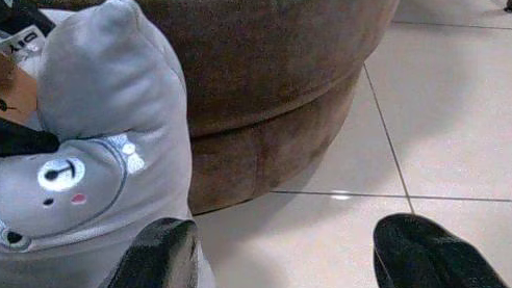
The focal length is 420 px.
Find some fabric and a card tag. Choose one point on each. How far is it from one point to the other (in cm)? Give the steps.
Fabric: at (25, 233), depth ≈ 24.5 cm
Card tag: at (27, 43), depth ≈ 22.4 cm
Gap across the image ≈ 10.5 cm
Depth gap = 24.5 - 22.4 = 2.1 cm
Straight-line distance = √(gap across the image² + depth gap²) = √(10.5² + 2.1²) = 10.7 cm
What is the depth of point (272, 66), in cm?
39.3
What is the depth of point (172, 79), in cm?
25.4
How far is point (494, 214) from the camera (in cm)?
65.1
